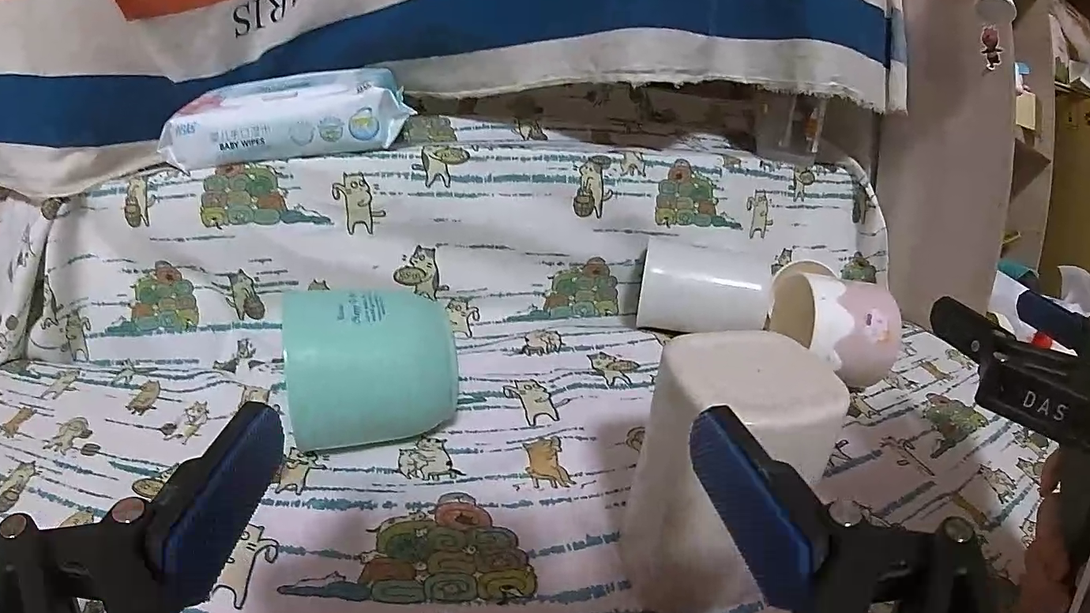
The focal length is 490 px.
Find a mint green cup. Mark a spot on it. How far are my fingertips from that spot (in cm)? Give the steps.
Where the fingertips would meet: pixel (482, 393), depth ≈ 13.1 cm
Mint green cup: pixel (368, 366), depth ≈ 23.1 cm
Forward = object depth - fingertip depth = 23.1 - 13.1 = 10.0 cm
Right of the fingertips ≈ -5.6 cm
Down from the fingertips ≈ 1.4 cm
Straight-line distance = sqrt(forward^2 + right^2 + down^2) = sqrt(10.0^2 + (-5.6)^2 + 1.4^2) = 11.5 cm
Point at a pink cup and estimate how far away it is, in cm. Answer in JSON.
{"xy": [840, 323], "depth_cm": 26.9}
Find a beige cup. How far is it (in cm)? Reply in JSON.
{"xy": [677, 489], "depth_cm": 14.5}
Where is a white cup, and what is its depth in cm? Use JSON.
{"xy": [701, 288], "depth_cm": 36.7}
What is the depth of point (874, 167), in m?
0.46
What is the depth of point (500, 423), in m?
0.29
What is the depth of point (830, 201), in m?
0.47
